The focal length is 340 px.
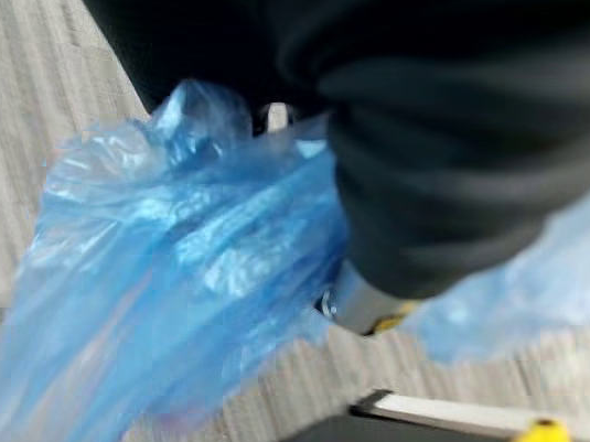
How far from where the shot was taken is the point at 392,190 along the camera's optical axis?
0.058 meters

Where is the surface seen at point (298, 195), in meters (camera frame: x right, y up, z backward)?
(0.001, 0.007, -0.100)

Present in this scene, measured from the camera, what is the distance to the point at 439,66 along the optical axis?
47mm

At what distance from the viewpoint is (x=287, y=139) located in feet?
0.362

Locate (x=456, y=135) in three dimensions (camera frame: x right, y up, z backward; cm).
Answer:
(2.3, 1.2, -5.0)

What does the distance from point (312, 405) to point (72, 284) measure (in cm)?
75.3

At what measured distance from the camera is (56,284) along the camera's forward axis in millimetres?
108

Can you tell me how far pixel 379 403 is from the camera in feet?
2.433

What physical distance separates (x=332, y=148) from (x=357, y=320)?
54 millimetres

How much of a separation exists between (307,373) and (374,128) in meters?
0.782

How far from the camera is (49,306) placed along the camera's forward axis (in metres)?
0.113

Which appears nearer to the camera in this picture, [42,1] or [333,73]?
[333,73]

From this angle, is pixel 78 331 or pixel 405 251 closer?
pixel 405 251

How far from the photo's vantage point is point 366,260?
0.258 feet

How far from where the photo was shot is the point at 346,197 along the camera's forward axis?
7.1 centimetres

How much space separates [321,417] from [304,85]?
824mm

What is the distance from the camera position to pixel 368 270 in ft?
0.266

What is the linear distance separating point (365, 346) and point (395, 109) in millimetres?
892

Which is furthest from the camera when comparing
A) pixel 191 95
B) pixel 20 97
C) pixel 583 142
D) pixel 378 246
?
pixel 20 97

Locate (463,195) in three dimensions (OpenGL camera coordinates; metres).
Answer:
(0.026, 0.004, -0.053)

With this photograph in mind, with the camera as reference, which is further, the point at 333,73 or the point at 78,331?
the point at 78,331

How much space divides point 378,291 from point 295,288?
0.090 feet

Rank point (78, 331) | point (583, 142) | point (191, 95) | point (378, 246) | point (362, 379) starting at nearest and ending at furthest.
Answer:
1. point (583, 142)
2. point (378, 246)
3. point (191, 95)
4. point (78, 331)
5. point (362, 379)
